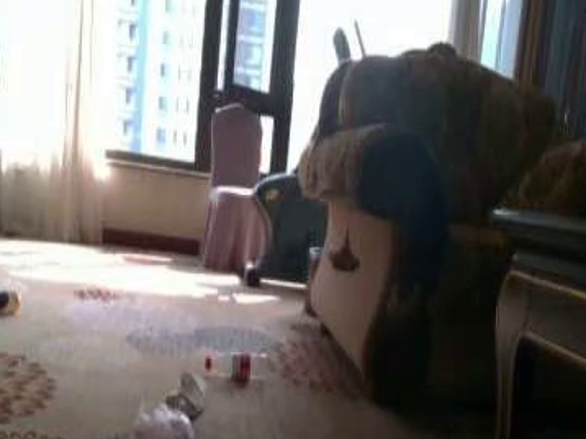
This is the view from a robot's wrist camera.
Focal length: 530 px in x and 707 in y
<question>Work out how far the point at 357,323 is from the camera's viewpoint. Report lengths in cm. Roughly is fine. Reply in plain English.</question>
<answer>Relative to the camera, the point at 357,323 sits at a depth of 182 cm.</answer>
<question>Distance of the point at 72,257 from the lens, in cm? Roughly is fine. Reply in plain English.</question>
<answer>From the lens, the point at 72,257 is about 322 cm away.</answer>
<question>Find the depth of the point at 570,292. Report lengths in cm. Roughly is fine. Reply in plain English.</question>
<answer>From where the picture was taken, the point at 570,292 is about 111 cm away.</answer>
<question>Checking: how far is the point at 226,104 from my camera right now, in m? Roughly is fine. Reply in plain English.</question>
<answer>In this image, the depth of the point at 226,104 is roughly 4.23 m.</answer>
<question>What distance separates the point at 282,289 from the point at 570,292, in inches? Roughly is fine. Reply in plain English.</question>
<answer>The estimated distance from the point at 570,292 to the point at 282,289 is 89 in.</answer>
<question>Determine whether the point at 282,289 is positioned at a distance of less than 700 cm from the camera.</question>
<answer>yes</answer>
